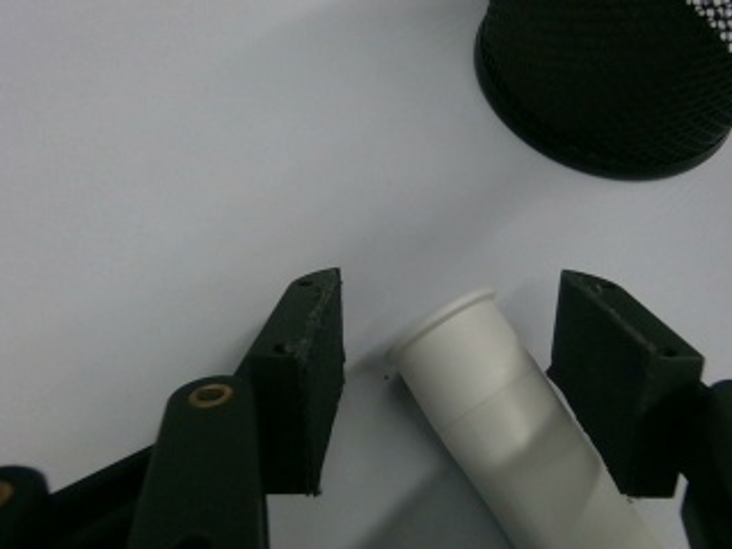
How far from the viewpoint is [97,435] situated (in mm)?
108

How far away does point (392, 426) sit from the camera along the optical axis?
0.109 meters

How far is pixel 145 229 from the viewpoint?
0.128 meters

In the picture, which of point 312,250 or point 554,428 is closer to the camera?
point 554,428

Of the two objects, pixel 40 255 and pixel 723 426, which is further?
pixel 40 255

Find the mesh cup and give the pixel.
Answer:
(630, 78)

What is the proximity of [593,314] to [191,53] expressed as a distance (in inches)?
5.45

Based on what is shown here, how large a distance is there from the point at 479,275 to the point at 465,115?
52mm

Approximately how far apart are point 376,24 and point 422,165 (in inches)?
2.27

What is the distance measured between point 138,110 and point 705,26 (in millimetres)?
143

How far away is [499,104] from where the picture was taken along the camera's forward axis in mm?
142

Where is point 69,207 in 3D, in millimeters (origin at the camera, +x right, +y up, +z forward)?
(-75, 17, 131)

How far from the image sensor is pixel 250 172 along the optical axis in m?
0.135

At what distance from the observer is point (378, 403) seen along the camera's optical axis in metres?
0.111

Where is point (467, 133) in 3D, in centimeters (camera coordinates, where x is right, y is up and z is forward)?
(3.0, 4.1, 14.2)

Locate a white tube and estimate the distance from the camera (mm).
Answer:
(495, 401), 90 mm

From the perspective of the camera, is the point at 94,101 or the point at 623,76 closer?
the point at 623,76

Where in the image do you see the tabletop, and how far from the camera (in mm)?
[129, 147], 139 mm

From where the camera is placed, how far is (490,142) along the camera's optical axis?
14.0 centimetres

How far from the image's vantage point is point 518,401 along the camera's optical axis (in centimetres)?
9.0
